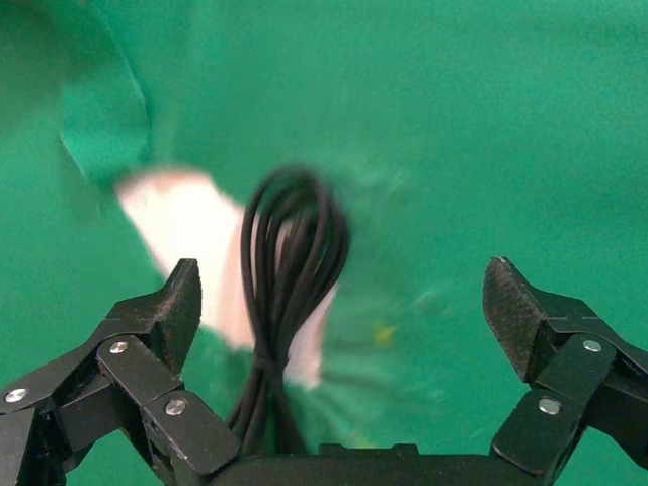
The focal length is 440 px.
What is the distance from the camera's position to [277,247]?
0.867ft

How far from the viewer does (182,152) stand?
281mm

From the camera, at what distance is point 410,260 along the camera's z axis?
0.834ft

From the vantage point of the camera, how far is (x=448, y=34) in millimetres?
249

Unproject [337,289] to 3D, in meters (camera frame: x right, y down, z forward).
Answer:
(0.008, 0.027, 0.260)

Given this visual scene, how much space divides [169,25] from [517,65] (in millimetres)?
214

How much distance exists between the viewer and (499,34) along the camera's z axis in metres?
0.244

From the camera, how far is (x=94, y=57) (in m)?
0.287

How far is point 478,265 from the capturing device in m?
0.250

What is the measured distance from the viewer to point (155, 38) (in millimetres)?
283

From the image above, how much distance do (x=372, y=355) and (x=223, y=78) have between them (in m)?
0.193

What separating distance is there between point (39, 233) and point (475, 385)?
30.0 centimetres

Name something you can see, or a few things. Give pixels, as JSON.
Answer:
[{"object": "power cord", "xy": [291, 285]}]

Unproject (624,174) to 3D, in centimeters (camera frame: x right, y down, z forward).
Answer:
(16.3, -3.7, 24.1)

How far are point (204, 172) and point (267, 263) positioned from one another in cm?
7.4
